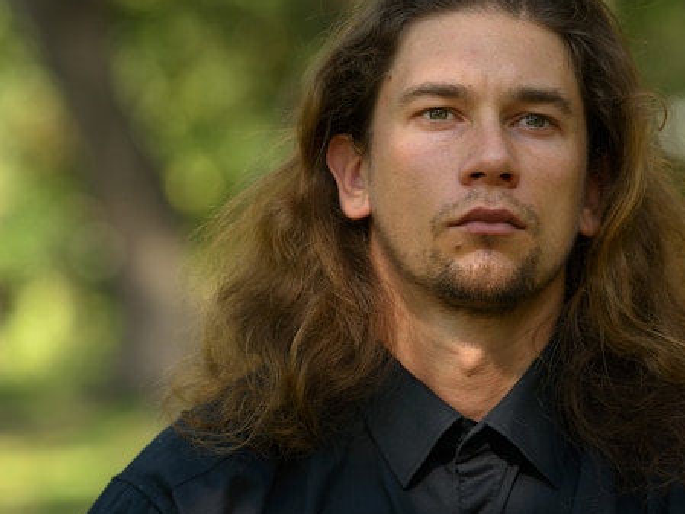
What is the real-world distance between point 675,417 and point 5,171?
32078 millimetres

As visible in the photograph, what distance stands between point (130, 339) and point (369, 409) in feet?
57.4

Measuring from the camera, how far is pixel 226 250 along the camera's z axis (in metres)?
4.27

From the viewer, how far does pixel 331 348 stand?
373 centimetres

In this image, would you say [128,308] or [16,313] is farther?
[16,313]

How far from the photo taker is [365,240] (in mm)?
3995

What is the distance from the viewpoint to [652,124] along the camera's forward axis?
157 inches

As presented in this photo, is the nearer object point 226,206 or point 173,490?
point 173,490

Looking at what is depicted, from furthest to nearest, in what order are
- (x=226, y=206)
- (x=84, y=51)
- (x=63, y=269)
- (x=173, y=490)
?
(x=63, y=269) > (x=84, y=51) > (x=226, y=206) > (x=173, y=490)

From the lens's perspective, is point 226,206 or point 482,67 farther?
point 226,206

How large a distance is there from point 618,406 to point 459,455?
13.9 inches

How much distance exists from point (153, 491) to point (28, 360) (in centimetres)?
3912

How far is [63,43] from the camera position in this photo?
16673 mm

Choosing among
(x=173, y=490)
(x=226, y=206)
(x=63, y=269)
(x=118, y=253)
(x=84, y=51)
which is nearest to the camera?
(x=173, y=490)

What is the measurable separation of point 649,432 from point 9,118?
2836cm

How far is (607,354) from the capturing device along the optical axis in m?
3.72

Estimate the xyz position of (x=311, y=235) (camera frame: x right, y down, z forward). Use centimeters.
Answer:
(-7, -5, 399)

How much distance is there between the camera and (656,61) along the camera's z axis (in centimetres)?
766

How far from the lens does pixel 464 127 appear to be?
3.55 meters

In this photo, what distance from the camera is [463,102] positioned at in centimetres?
356

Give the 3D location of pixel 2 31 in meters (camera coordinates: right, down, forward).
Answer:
(-4.68, -3.11, 23.96)

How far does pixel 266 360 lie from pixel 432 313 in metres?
0.40

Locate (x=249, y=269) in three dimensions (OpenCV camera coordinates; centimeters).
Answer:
(-22, 3, 409)
